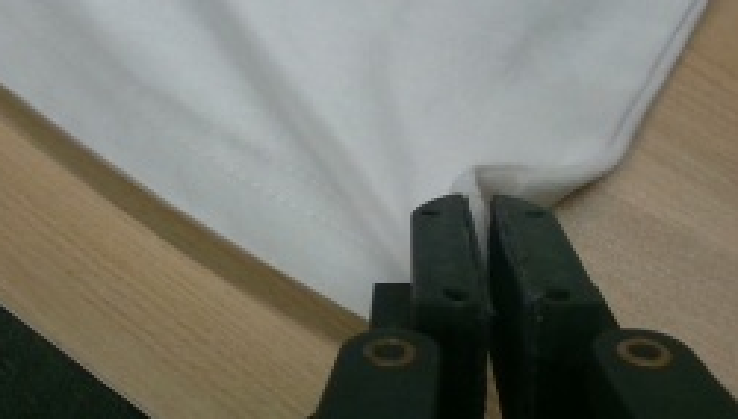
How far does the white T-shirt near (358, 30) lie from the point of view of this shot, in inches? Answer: Estimated at 5.2 inches.
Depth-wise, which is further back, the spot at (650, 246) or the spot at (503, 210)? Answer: The farther one is the spot at (650, 246).
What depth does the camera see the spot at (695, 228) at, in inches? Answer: Roughly 4.9 inches.
